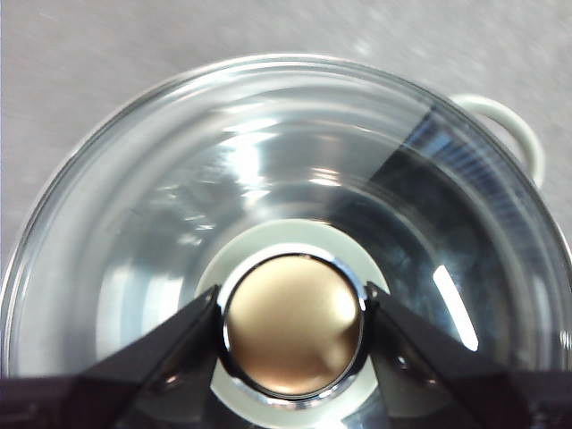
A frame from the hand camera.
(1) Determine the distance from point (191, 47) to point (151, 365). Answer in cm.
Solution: 35.2 cm
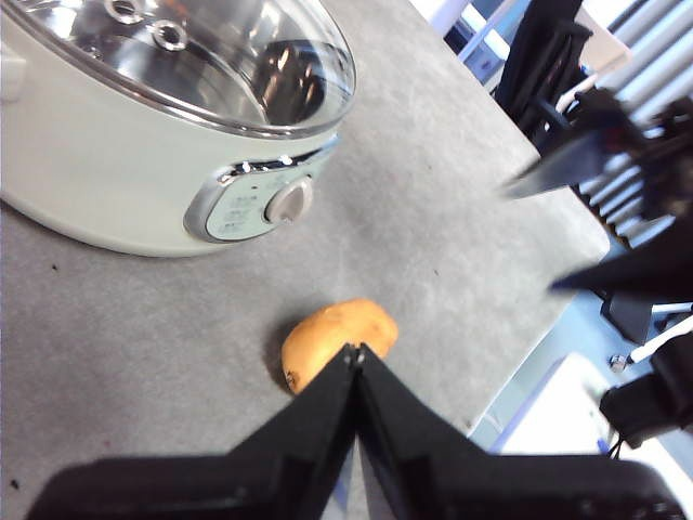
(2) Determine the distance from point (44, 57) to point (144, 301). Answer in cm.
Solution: 15.4 cm
